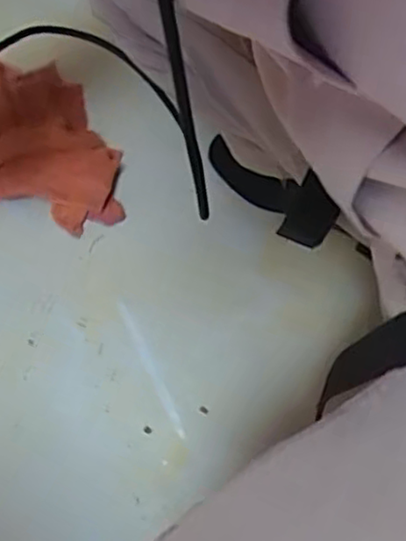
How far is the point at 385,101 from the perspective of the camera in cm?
18.1

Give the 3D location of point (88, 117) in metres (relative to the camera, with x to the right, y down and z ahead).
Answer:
(-0.121, -0.160, 0.713)

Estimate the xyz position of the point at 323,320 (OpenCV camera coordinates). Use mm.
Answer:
(112, 47, 640)

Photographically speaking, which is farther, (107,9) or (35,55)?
(35,55)

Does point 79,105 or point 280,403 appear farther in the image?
point 79,105

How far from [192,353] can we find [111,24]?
34.0cm

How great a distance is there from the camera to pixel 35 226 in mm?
693

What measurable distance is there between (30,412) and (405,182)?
0.47m

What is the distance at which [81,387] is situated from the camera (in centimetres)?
61.7

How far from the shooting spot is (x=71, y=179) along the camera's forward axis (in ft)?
2.21

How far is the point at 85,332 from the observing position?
63.9 cm

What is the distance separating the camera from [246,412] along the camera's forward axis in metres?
0.62

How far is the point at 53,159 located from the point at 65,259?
10.2 centimetres

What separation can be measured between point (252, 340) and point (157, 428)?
0.12 metres

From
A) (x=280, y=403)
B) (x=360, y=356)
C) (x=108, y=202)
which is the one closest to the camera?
(x=360, y=356)

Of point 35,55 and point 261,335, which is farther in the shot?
point 35,55

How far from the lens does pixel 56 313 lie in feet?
2.13

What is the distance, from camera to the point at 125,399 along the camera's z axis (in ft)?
2.02

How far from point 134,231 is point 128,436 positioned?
0.20m

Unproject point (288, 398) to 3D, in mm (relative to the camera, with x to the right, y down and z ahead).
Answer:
(77, 116, 612)

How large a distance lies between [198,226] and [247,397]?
17.6 cm

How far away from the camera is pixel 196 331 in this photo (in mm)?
647

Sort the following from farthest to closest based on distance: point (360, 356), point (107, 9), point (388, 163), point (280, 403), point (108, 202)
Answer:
point (108, 202), point (280, 403), point (360, 356), point (107, 9), point (388, 163)
